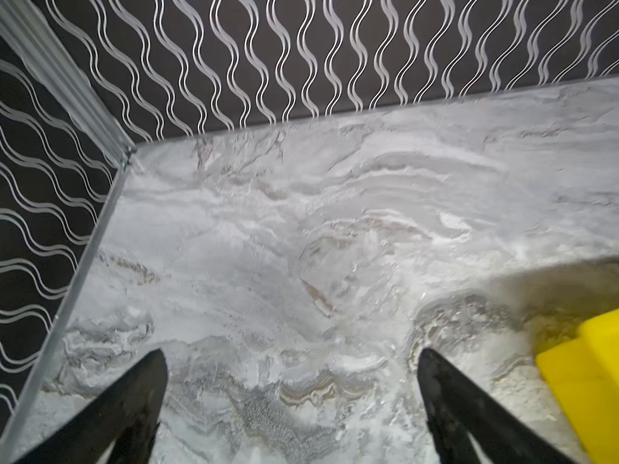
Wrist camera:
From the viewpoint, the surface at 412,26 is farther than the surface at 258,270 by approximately 8.6 centimeters.
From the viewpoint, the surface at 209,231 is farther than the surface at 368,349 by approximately 8.5 centimeters.
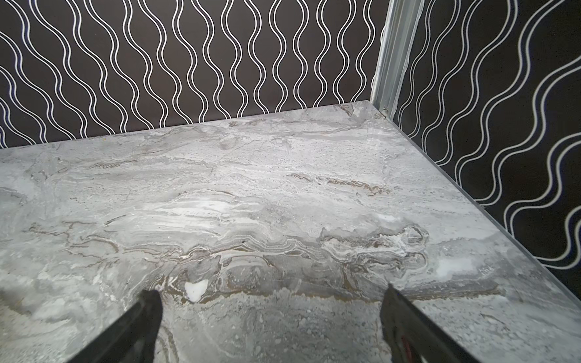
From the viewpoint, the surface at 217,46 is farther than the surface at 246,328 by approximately 20.9 centimeters.
